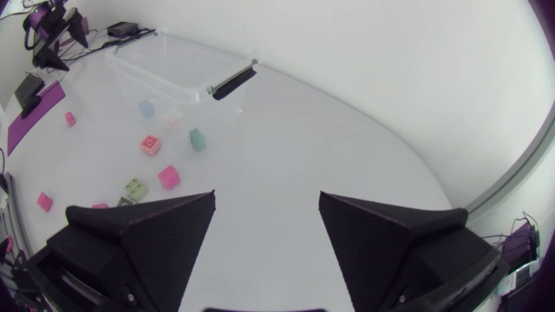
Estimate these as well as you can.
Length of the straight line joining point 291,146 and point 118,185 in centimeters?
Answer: About 37.0 cm.
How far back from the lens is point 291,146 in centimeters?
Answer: Roughly 43.3 cm.
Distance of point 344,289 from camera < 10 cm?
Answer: Nope
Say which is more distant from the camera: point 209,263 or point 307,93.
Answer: point 307,93
